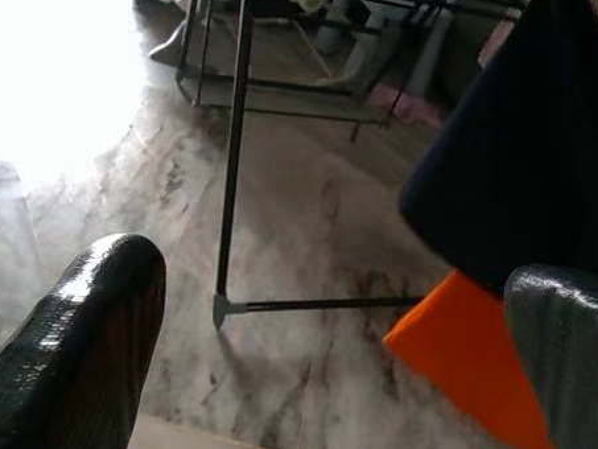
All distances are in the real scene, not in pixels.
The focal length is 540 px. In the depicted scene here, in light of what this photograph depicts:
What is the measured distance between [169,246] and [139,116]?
0.41 metres

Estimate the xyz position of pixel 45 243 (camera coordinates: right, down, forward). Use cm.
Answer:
(-43.7, 3.3, 92.2)

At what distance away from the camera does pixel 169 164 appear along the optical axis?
1155 mm

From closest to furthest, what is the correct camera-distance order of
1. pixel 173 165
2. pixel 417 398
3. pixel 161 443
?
pixel 161 443
pixel 417 398
pixel 173 165

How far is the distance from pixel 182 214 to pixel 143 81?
18.82 inches

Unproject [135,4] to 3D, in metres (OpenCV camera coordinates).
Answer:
(-0.494, -0.662, 1.634)

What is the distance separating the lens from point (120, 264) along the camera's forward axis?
0.09 meters

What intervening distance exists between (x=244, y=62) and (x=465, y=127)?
370 mm

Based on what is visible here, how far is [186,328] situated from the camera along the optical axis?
87.6cm

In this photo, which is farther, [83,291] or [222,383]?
[222,383]

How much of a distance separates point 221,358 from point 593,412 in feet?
2.69

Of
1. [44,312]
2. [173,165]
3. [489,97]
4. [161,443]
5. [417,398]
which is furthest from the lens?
[173,165]

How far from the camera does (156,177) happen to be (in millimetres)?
1116

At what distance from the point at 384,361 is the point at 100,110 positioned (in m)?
0.83

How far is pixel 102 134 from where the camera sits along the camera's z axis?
1167 mm

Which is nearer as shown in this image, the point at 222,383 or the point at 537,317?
the point at 537,317

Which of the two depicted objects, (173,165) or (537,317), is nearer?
(537,317)

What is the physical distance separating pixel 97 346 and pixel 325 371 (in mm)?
853

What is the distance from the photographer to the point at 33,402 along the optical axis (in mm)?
58

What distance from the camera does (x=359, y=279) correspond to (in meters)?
1.06

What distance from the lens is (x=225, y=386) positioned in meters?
0.82

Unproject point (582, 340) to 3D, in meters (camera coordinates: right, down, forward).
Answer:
(0.042, 0.017, 0.077)

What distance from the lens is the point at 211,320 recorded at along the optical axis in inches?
35.41
